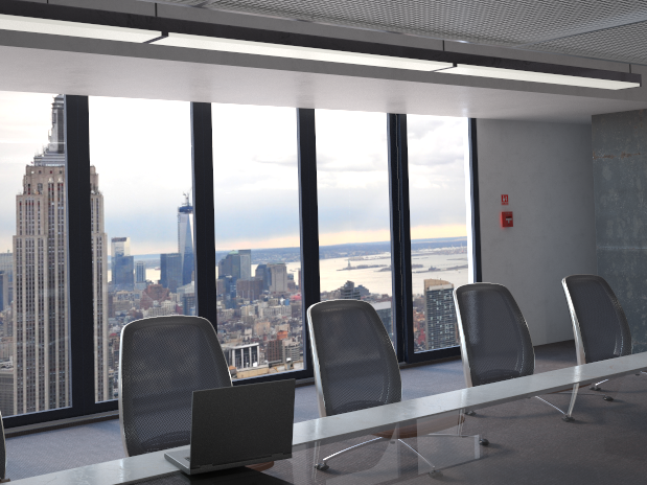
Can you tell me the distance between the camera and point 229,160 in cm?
818

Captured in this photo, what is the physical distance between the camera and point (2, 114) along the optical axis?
22.7 feet

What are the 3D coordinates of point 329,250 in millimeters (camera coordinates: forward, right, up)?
(8898, 59, -72)

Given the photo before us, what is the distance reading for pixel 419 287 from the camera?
9563 mm

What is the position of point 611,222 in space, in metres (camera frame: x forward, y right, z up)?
(9.78, 3.03, 0.22)

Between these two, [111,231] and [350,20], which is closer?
[350,20]

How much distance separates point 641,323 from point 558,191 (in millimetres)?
2015

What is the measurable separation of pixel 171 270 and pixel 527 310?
454 cm

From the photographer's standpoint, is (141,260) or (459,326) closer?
(459,326)

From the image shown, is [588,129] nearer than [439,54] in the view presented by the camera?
No

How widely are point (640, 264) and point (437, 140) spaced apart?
7.94 feet

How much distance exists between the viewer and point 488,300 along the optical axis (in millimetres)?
5134

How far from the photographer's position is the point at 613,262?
9.80 metres

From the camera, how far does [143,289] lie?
766 cm

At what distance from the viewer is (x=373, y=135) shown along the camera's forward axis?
924 cm

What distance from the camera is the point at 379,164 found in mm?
9294

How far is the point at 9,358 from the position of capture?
275 inches

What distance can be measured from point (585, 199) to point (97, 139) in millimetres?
6324

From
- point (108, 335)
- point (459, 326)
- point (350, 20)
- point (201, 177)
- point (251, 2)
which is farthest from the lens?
point (201, 177)

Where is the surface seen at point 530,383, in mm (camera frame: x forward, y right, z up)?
(4455, 978, -662)

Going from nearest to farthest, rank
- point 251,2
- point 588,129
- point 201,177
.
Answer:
point 251,2 < point 201,177 < point 588,129

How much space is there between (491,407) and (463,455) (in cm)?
78

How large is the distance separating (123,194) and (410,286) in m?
3.27
